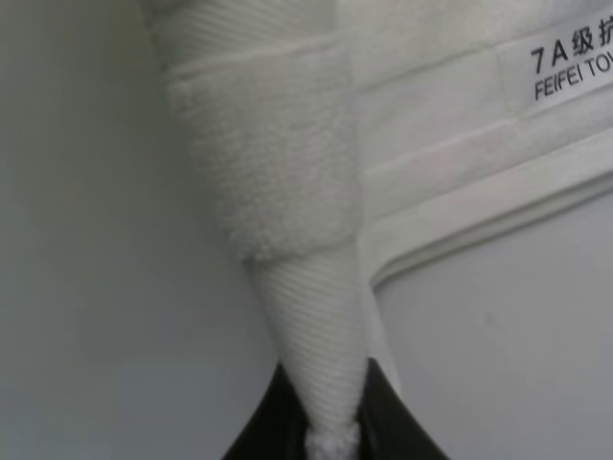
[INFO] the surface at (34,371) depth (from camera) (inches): 8.8
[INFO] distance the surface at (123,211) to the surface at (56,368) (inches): 2.6
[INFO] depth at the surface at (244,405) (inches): 9.9
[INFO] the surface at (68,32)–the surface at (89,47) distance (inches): 0.3
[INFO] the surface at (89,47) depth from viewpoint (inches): 7.6
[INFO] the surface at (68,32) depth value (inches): 7.5
